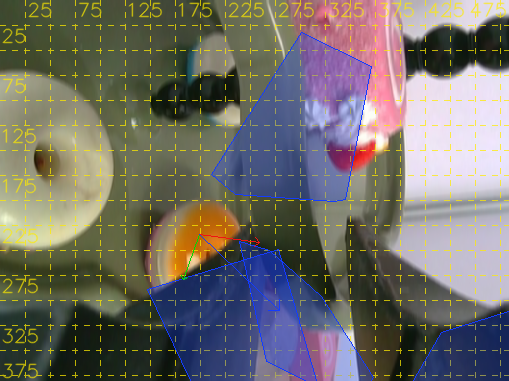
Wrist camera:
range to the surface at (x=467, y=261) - 26.2 inches
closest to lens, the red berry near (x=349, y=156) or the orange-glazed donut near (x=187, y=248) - The red berry
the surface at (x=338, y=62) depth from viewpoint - 5.0 inches
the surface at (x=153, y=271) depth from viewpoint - 9.1 inches
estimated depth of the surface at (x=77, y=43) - 8.6 inches
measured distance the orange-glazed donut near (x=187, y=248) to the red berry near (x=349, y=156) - 5.0 inches
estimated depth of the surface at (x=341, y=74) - 5.0 inches
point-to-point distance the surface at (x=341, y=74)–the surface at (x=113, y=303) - 6.1 inches
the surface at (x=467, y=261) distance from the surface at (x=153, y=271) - 23.8 inches
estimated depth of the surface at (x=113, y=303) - 8.3 inches
